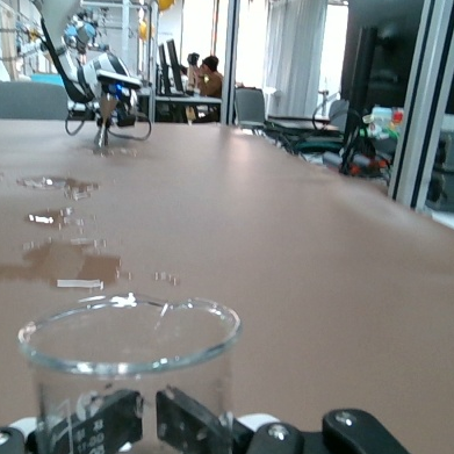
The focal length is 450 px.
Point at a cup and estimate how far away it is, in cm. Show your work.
Location: (131, 370)
Opposite edges: (37, 397), (229, 397)
Size in pixels = 229 - 37 = 192 px
Physical size: about 4.5 cm
Distance from the camera = focal length * physical size / size in pixels = 450 * 4.5 / 192 = 10.5 cm
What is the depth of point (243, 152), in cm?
115.6
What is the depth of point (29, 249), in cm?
46.8
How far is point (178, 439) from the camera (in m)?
0.10
